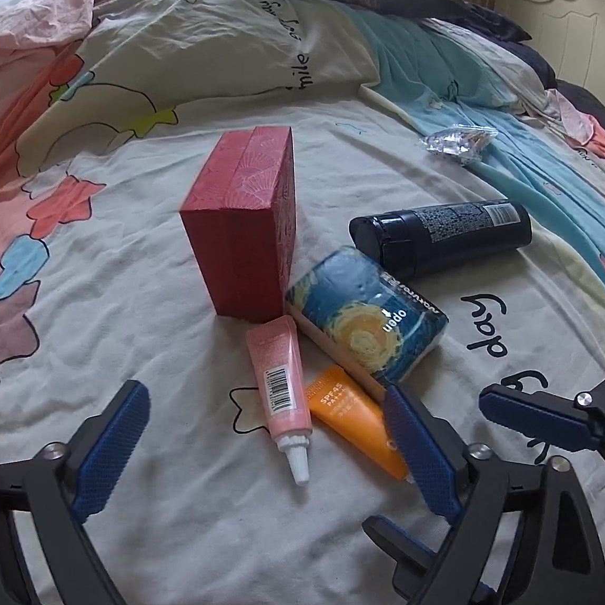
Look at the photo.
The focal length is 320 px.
> how far and which way, in camera directions (left/right, up/down, forward/back), is the pink tube at (273, 343) from the red box at (239, 210)? I need it in cm. Positive means right and down and forward.
1.2, 4.9, 3.5
> Quick one: the pink tube wider than 3cm? Yes or no?
No
